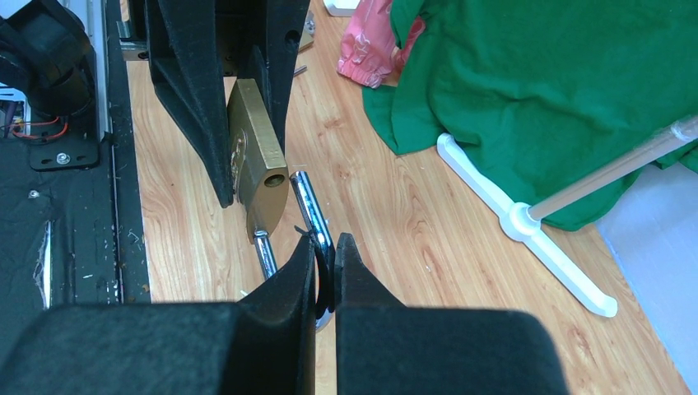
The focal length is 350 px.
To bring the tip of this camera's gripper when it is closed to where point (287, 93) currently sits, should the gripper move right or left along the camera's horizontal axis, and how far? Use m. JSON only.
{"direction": "left", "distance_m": 0.022}

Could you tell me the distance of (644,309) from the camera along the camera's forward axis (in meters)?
0.57

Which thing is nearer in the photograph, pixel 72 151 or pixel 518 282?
pixel 72 151

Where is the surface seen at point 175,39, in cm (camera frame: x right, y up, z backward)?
(-6.6, 6.0, -13.6)

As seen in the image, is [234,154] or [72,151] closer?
[234,154]

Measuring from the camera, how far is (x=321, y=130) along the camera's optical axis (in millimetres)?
556

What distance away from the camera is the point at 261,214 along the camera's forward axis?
16.1 cm

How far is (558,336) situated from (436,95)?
15.81 inches

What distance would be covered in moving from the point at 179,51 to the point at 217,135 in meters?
0.04

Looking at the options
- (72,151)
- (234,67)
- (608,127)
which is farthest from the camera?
(608,127)

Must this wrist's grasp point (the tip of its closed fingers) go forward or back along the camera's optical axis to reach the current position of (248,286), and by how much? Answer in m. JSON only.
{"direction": "forward", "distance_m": 0.282}

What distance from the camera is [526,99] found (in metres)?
0.51

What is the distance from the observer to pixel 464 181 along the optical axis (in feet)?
1.93

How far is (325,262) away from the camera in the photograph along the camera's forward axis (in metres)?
0.11

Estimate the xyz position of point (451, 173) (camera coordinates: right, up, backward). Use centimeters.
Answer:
(17.6, 3.7, -58.8)

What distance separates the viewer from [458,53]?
0.48m

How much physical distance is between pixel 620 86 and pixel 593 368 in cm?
39.3

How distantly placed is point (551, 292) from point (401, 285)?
0.822 feet

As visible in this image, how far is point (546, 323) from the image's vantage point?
0.52m

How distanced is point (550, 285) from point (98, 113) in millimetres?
697

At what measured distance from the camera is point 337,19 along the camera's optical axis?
0.67 meters

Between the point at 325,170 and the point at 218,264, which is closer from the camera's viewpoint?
the point at 218,264

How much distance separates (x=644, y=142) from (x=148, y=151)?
59.4cm

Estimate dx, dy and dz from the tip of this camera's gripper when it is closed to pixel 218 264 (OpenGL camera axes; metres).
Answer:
(-0.150, -0.066, -0.284)

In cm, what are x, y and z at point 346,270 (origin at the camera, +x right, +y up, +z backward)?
(0.0, -2.1, -10.0)

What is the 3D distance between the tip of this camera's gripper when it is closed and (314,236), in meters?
0.01

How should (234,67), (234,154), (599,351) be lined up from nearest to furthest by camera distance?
(234,154)
(234,67)
(599,351)
